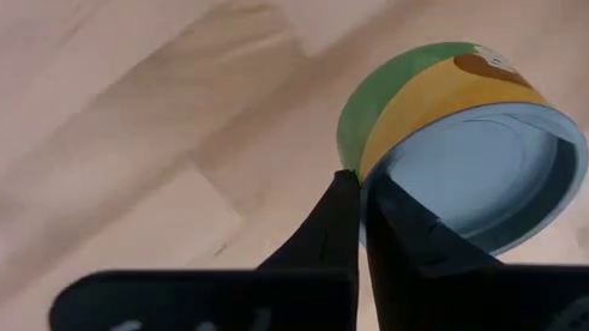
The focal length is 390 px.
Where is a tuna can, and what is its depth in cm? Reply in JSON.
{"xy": [404, 133], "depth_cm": 9.4}
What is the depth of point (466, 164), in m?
0.12
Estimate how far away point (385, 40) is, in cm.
20.0
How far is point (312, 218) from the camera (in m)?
0.08
